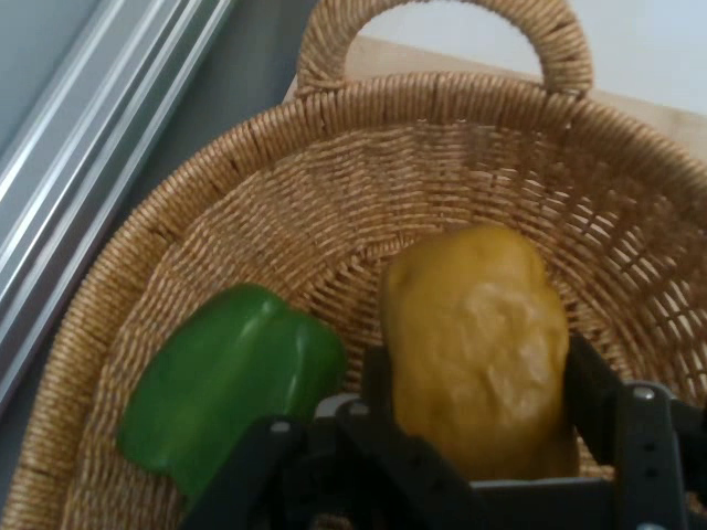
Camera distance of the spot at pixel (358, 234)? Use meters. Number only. 0.301
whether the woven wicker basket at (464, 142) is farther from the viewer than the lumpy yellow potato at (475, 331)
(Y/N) Y
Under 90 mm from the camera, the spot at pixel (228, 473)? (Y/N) N
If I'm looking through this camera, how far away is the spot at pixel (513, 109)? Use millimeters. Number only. 253
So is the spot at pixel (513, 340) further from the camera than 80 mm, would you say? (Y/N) Y
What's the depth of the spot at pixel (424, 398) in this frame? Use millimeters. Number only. 159
